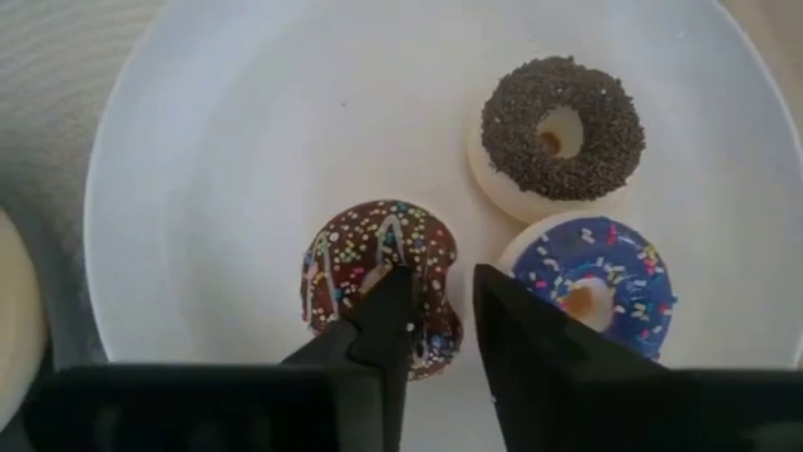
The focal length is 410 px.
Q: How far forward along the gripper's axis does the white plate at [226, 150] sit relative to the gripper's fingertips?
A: 2.4 centimetres
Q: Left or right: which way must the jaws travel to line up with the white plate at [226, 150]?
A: left
